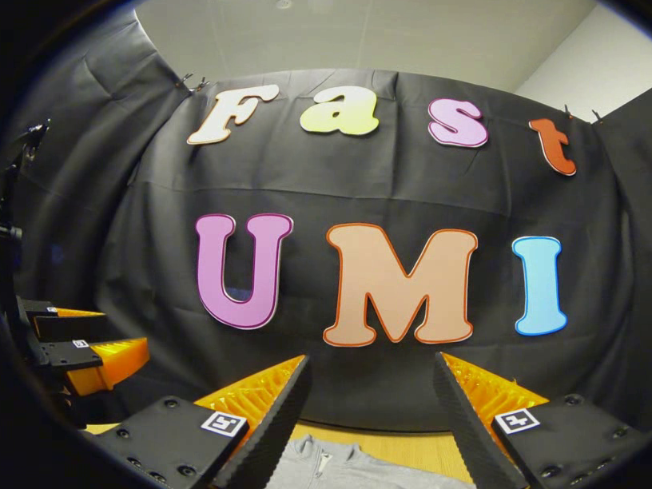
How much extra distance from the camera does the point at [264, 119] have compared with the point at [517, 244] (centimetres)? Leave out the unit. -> 14.0
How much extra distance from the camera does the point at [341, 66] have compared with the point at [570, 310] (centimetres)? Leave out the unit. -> 90.9
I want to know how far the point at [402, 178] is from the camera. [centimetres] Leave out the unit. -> 55.6
